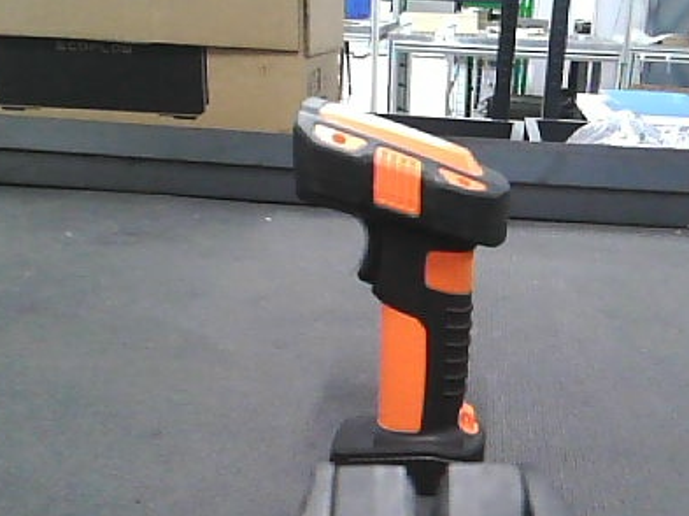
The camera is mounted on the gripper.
What's the range from the camera to the spot at pixel (218,306)? I need it in inches.
Answer: Looks like 26.5 inches.
What's the straight distance from the spot at pixel (202,502) over to the spot at pixel (539,511)? I need it in inches.
Answer: I'd say 13.8 inches.
What depth would a depth sensor at the camera report for the spot at pixel (95,501)? I need it in inches.
Answer: 16.8 inches or so.
Give me the depth of the spot at pixel (214,234). I need it in inches.
Answer: I'd estimate 33.6 inches.
Which is closer to where the photo was taken from, the spot at pixel (511,378) or the spot at pixel (202,502)?
Answer: The spot at pixel (202,502), by the look of it.
Figure out whether the spot at pixel (539,511) or the spot at pixel (214,28) is nearer the camera.
Answer: The spot at pixel (539,511) is closest.
